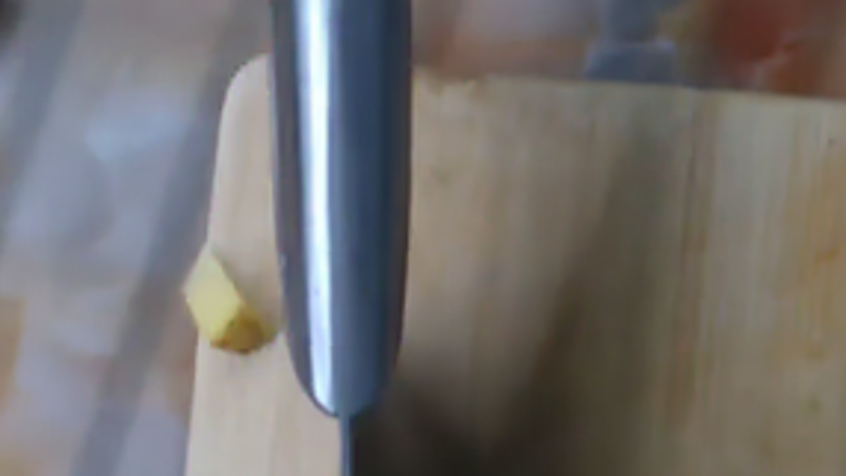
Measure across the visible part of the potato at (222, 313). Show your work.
Real size ≈ 2.0 cm
Edges: (192, 274), (250, 349)
Apparent size = √((250 - 192)² + (349 - 274)²) = 95 px
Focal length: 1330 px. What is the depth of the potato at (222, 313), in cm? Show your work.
Depth = focal length × real size / apparent size = 1330 × 2.0 / 95 = 28.0 cm
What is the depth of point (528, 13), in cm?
29.3
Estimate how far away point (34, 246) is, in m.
0.30
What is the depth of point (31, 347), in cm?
29.9
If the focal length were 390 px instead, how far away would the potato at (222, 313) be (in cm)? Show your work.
Depth = focal length × real size / apparent size = 390 × 2.0 / 95 = 8.2 cm
